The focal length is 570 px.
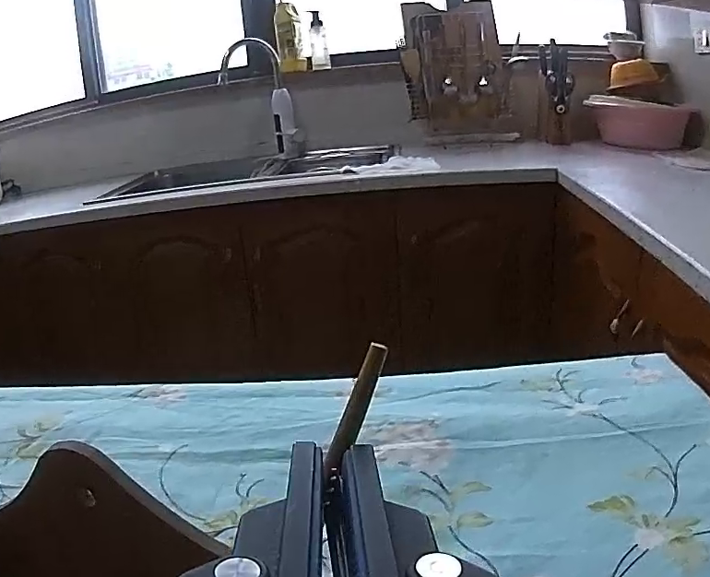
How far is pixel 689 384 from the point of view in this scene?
41.5 cm

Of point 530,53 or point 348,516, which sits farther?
point 530,53

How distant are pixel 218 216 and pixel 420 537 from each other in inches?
46.93

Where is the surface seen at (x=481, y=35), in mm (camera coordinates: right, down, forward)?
(347, -679, 1395)

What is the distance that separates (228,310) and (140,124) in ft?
2.77

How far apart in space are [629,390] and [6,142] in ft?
6.88

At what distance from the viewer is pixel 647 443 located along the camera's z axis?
0.35 meters

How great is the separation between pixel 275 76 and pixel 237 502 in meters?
1.50

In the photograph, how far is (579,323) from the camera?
1017 millimetres

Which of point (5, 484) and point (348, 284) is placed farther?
point (348, 284)

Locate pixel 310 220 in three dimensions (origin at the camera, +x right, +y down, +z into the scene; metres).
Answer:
(-0.095, -0.145, 1.206)

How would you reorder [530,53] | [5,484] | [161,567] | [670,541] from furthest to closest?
1. [530,53]
2. [5,484]
3. [670,541]
4. [161,567]

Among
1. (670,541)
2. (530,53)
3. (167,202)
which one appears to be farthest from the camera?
(530,53)

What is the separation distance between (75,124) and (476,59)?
1.33 meters

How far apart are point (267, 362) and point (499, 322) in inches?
21.72

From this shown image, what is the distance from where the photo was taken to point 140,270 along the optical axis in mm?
1284

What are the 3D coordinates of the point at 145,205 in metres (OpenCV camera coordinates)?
(-0.473, -0.193, 1.219)

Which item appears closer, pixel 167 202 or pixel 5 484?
pixel 5 484

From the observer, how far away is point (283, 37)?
1.63 m

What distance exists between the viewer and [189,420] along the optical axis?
1.469ft

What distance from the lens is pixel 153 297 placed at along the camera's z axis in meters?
1.31

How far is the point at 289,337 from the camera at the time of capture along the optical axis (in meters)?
1.32

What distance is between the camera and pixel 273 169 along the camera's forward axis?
140.1 cm
